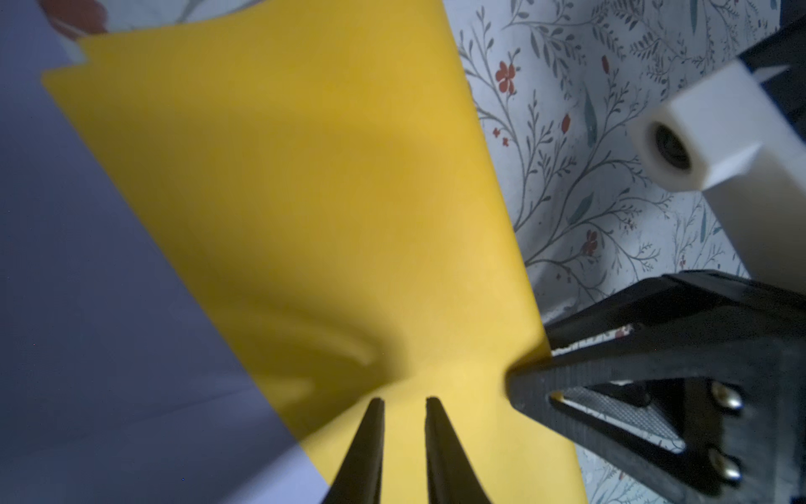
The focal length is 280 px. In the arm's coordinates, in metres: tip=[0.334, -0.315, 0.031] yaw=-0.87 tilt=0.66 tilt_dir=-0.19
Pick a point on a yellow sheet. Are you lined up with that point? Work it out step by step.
Yellow sheet: pixel (281, 132)
Where the gripper would land if lowered straight down: (391, 398)
Offset right in the picture ≈ -0.033 m
Offset up in the picture ≈ 0.083 m
Picture right, in the arm's axes = (cos(yaw), sin(yaw)) = (cos(-0.87), sin(-0.87)) = (0.645, -0.764)
Picture up, in the arm's axes = (-sin(yaw), cos(yaw)) = (0.764, 0.645)
Move = offset right × picture right + offset up × picture up = -0.033 × (0.645, -0.764) + 0.083 × (0.764, 0.645) = (0.042, 0.079) m
New position = tip + move = (0.334, -0.315) + (0.042, 0.079) = (0.376, -0.236) m
Distance to move = √(0.042² + 0.079²) = 0.089 m
Lined up (within 0.02 m)? 0.089 ≥ 0.02, so no
